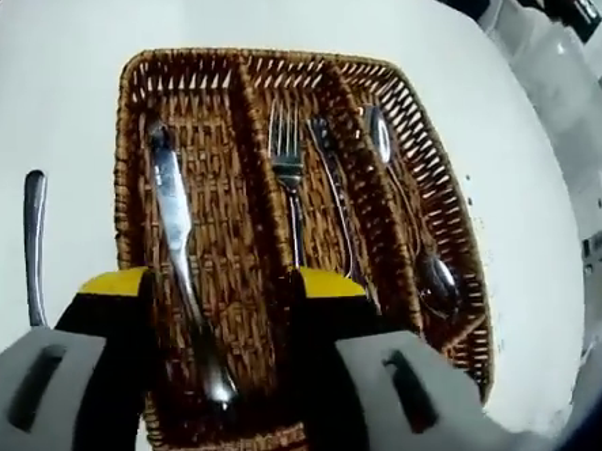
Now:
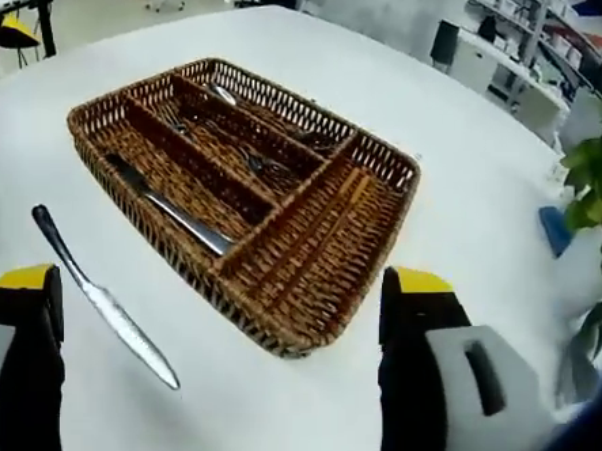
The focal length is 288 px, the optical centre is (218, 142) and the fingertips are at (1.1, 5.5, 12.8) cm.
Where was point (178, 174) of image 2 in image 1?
[241, 246]
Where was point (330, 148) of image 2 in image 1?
[446, 322]
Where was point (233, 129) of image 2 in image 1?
[361, 208]
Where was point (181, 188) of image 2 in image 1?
[230, 274]
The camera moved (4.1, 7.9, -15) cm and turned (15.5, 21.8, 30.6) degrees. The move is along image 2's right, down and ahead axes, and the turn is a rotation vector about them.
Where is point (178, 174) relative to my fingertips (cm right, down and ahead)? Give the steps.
Same point in image 1: (241, 246)
Lens distortion: small
Corrected for the turn = (241, 246) rotated by (-15.5, -21.8, -30.6) degrees = (211, 343)
Disparity in y = 343 - 174 = 169 px
Pixels from centre = 343 - 142 = 201 px
Depth = (focal length × move down - pixels from centre × move ahead) / disparity = (288 × 7.9 - 201 × (-15)) / 169 = (2275.2 - (-3015)) / 169 = 5290.2 / 169 = 31.3 cm
Right of the camera = (x - centre x) × depth / focal length = (178 - 218) × 31.3 / 288 = -4.3 cm
Down from the camera = (y - centre y) × depth / focal length = (174 - 142) × 31.3 / 288 = 3.5 cm
From the fingertips = (right, down, depth) - fingertips = (-4.3, 3.5, 31.3) - (1.1, 5.5, 12.8) = (-5.4, -2.0, 18.5) cm
Is that point where the fingertips would close? no
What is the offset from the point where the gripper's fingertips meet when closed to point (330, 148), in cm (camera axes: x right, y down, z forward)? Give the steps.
Same point in image 1: (446, 322)
Lens distortion: noticeable, but triangulation still works here
Corrected for the turn = (446, 322) rotated by (-15.5, -21.8, -30.6) degrees = (392, 273)
Disparity in y = 273 - 148 = 125 px
Pixels from centre = 273 - 142 = 131 px
Depth = (focal length × move down - pixels from centre × move ahead) / disparity = (288 × 7.9 - 131 × (-15)) / 125 = (2275.2 - (-1965)) / 125 = 4240.2 / 125 = 33.9 cm
Right of the camera ≈ 14.0 cm
Down from the camera ≈ 0.7 cm
From the fingertips = (right, down, depth) - fingertips = (14.0, 0.7, 33.9) - (1.1, 5.5, 12.8) = (12.9, -4.8, 21.1) cm
Is that point where the fingertips would close? no
